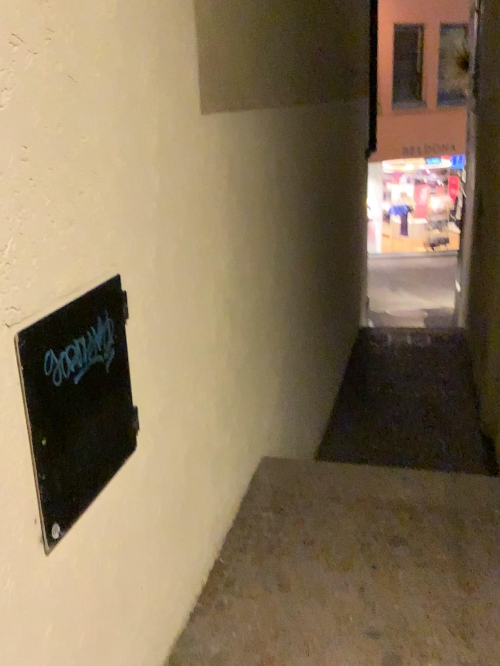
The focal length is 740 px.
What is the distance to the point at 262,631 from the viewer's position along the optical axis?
2.49m

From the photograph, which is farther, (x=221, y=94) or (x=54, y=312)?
(x=221, y=94)

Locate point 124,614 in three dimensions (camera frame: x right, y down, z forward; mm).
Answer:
(-362, 809, 2107)

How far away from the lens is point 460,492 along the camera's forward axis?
10.9 ft

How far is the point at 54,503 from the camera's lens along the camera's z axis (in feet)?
5.48

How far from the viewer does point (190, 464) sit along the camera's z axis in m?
2.62

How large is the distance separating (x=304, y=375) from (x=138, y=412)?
2831 millimetres

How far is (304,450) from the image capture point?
4.82 m

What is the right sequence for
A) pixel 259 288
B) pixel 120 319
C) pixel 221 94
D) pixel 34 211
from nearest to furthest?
1. pixel 34 211
2. pixel 120 319
3. pixel 221 94
4. pixel 259 288

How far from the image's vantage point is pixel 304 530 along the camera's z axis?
3.07 metres

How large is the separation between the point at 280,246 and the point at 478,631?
2478 mm

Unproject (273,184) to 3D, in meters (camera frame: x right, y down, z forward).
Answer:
(0.13, -0.82, 4.09)

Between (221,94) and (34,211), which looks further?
(221,94)

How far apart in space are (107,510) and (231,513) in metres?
1.30

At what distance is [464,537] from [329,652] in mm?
872

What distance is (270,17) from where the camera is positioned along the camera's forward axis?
395cm

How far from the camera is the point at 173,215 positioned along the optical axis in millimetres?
2376

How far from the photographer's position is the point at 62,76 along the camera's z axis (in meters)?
1.62

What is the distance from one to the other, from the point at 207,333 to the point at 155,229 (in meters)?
0.68

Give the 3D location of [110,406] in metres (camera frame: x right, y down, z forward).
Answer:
(-0.37, 0.19, 1.94)

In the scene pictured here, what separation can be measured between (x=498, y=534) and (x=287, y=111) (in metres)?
2.68

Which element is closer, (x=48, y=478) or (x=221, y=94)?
(x=48, y=478)

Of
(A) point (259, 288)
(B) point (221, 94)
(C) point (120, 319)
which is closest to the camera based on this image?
(C) point (120, 319)
